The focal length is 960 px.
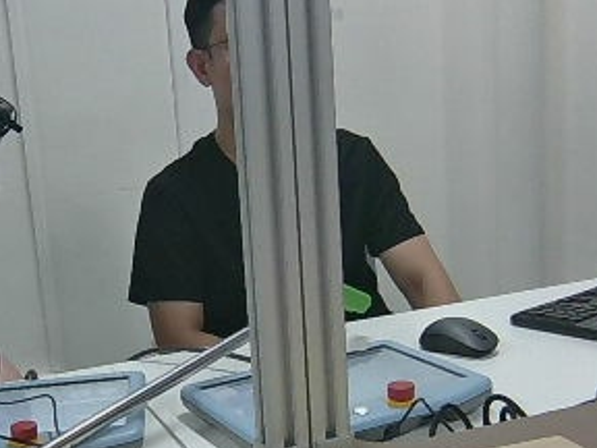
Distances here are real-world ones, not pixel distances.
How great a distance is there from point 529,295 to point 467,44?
1499mm

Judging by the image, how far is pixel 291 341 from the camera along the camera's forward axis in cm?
65.4

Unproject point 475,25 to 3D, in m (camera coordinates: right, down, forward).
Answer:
(0.492, -0.553, 2.910)

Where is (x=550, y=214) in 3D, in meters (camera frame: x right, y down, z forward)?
(0.679, -0.019, 2.773)

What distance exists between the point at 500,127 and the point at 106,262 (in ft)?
3.74

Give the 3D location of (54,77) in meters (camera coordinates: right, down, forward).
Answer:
(-0.624, -0.377, 2.472)

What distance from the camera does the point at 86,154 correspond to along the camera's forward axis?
252.6 centimetres

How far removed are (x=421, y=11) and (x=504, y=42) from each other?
1.046ft

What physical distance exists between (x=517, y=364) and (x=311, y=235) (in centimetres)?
66.9

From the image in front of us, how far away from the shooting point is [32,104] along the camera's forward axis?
2455mm

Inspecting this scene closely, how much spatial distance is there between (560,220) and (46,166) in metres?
1.39

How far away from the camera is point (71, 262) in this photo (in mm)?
2536

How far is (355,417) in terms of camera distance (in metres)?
1.00

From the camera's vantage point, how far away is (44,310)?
8.256 feet

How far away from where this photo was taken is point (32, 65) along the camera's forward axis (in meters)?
2.44

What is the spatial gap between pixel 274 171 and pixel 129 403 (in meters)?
0.47

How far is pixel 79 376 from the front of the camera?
3.840 ft

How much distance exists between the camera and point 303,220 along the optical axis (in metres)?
0.65
